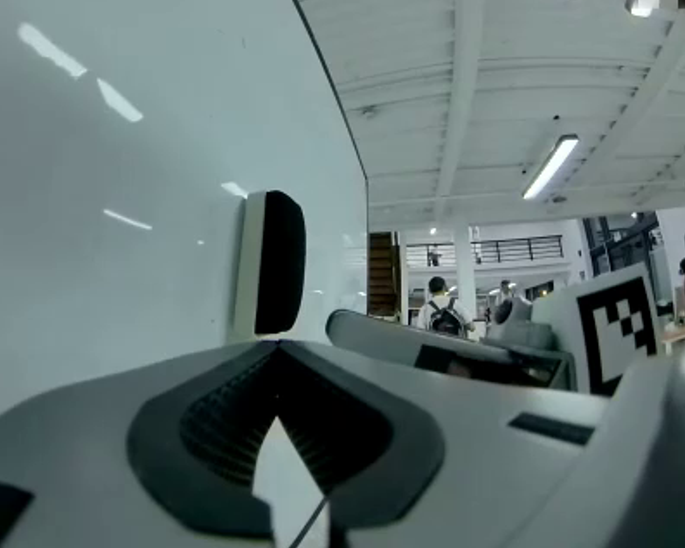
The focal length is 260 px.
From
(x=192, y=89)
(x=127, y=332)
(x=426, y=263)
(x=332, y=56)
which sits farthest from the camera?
(x=426, y=263)

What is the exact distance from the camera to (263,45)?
0.215 m

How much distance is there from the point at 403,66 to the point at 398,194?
218.1 cm

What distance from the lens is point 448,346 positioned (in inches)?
5.39

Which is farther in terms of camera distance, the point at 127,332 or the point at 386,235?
the point at 386,235

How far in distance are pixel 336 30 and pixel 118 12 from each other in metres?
1.890

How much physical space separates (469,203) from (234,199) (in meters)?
4.392

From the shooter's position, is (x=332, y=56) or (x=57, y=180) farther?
(x=332, y=56)

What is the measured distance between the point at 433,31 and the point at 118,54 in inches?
82.99

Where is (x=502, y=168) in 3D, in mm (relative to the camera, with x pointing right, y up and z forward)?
(2106, 1236, 3061)

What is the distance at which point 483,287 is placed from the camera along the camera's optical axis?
5180 millimetres

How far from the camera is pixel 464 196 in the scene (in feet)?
12.219

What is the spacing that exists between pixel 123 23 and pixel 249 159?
147mm

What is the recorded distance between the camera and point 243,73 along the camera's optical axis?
0.602 ft

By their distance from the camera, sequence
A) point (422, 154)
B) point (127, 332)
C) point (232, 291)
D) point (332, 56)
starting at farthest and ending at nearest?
point (422, 154), point (332, 56), point (232, 291), point (127, 332)

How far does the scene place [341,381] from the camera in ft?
0.271

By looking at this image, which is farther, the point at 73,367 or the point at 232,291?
the point at 232,291

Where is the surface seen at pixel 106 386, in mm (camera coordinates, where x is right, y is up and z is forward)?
(-65, -37, 56)

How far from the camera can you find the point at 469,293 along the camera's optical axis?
4762 mm

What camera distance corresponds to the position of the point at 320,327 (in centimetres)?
41.1

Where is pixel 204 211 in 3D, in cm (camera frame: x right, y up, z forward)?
(-9.3, 4.1, 15.7)

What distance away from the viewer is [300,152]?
1.053 feet

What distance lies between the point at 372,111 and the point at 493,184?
227.9 centimetres
